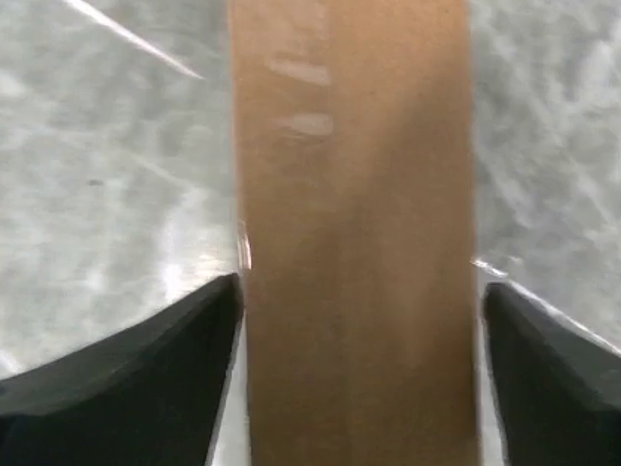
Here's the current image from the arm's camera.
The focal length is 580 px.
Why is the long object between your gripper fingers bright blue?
It isn't blue; the long object between the fingers is brown.
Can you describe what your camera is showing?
A long brown object lies between two dark gripper fingers, above a mottled grey surface with pale streaks.
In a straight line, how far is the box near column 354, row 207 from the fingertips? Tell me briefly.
My estimate: 3.5 cm.
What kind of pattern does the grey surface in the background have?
Mottled, with pale streaks
